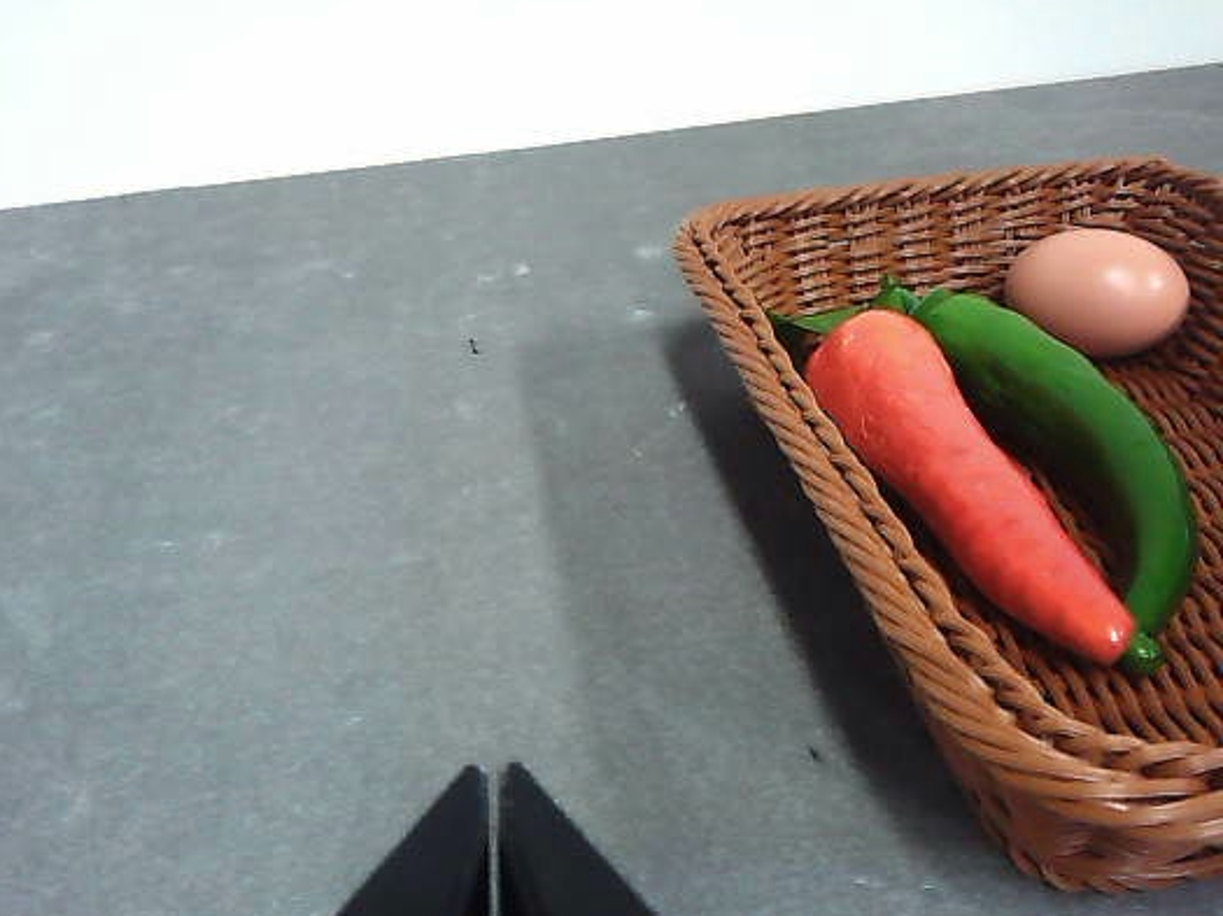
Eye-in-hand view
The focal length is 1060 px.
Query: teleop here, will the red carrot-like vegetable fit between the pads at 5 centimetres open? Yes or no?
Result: Yes
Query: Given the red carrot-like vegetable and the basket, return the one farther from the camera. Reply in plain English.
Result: The red carrot-like vegetable is more distant.
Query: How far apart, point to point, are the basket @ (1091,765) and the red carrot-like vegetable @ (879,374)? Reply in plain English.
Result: Somewhere around 16.9 centimetres.
